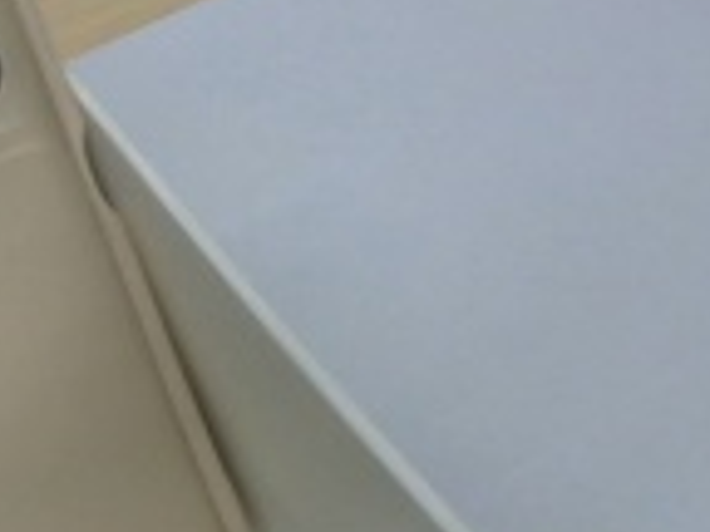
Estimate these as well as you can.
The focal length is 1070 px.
How much further from the lens than point 106,263 is point 530,426 in meters? Tell me briefly. Answer: By about 0.045 m.
How much further from the lens than point 155,229 is point 613,179 in meters? Tell me briefly. Answer: By about 0.127 m.
How much further from the lens than point 125,371 is point 377,110 in meters? Tell me briefly. Answer: By about 0.127 m.
Report the depth value at point 313,509. [meters] Answer in a sentence. Answer: It's 0.204 m away.
Point 530,426 and point 613,179: distance in meters? Answer in a sentence. Answer: It comes to 0.096 m.
distance from point 377,110 to point 125,371 in meters? Tell me briefly. Answer: Best guess: 0.158 m.
How much is the distance from point 155,229 to point 313,509 in meters? Tell me briefly. Answer: 0.061 m or so.
